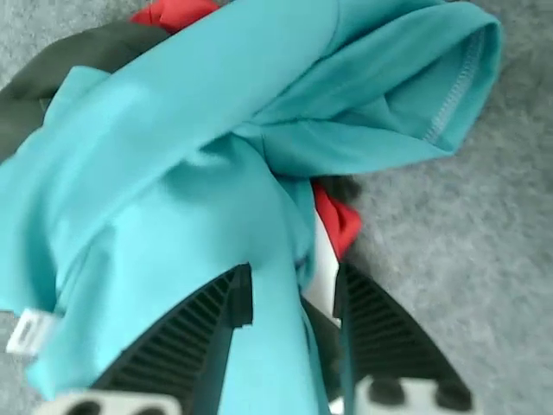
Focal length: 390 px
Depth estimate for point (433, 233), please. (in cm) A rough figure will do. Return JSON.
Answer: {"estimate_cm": 20}
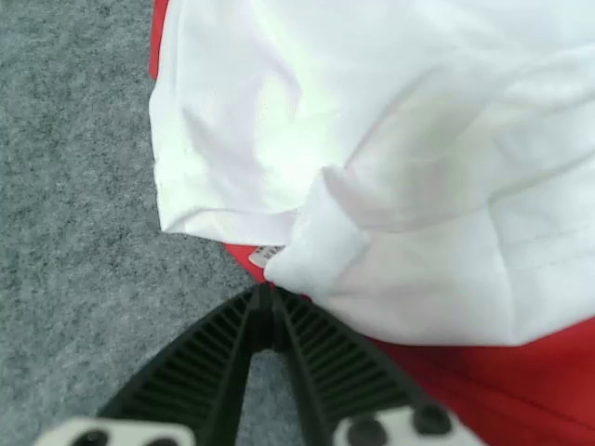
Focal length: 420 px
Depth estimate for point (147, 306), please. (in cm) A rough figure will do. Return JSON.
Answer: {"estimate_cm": 15}
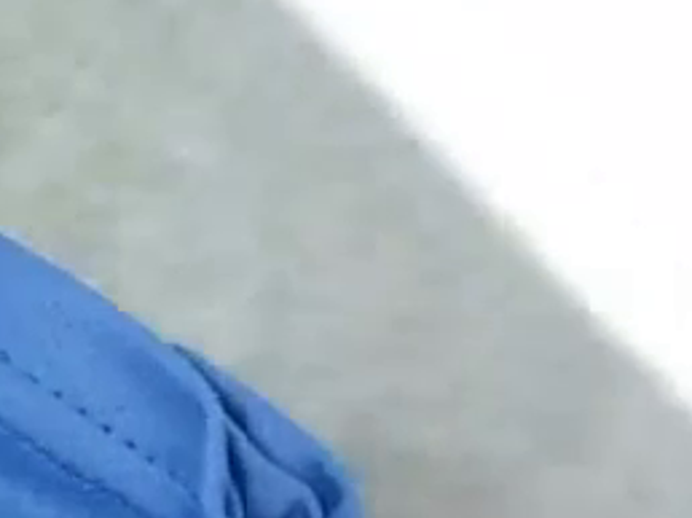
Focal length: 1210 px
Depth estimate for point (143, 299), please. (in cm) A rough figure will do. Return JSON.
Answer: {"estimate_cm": 36}
